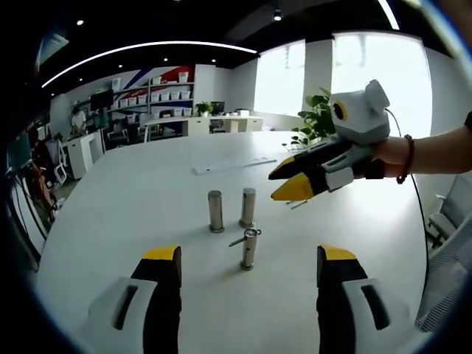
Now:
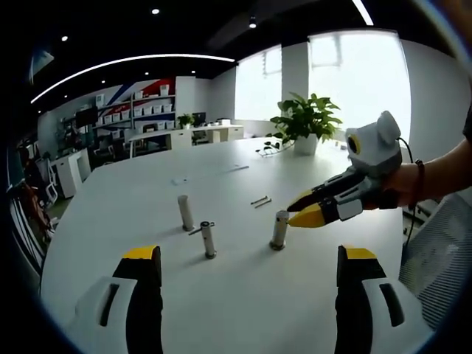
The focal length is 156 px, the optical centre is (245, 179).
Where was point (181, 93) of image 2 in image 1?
[200, 81]
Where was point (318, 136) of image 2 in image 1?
hidden
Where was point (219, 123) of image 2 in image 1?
[238, 113]
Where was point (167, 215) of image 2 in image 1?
[188, 210]
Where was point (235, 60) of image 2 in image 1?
[257, 52]
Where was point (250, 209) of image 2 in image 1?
[286, 210]
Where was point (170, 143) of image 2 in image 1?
[187, 130]
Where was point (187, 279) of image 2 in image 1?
[219, 297]
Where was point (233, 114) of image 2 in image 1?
[252, 106]
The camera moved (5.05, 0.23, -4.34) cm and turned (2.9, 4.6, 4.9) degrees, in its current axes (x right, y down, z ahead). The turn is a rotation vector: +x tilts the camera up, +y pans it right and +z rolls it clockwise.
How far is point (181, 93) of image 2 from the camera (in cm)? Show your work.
Match in image 1: (200, 81)
Lens distortion: too large to triangulate
Estimated depth ≈ 454.7 cm
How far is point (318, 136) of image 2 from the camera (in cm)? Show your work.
Match in image 1: hidden, so can't triangulate
Estimated depth ≈ 72.1 cm
